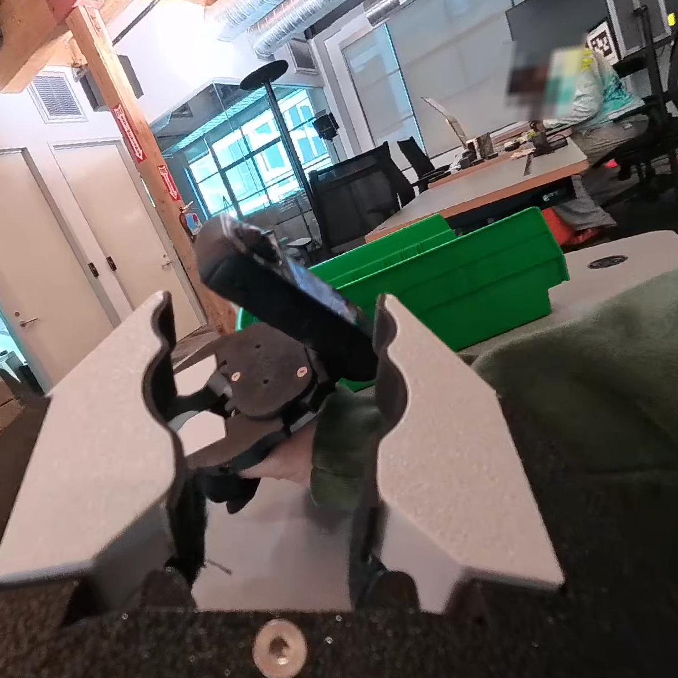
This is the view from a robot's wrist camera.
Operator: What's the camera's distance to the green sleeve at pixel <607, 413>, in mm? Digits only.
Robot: 170
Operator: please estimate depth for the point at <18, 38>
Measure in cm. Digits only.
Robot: 336.2
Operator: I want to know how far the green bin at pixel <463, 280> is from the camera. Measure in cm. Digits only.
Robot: 41.4
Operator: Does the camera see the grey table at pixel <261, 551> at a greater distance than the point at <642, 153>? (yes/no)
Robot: no
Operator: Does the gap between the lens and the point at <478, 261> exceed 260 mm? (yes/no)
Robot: yes
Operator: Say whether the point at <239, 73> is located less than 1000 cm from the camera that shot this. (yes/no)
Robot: yes
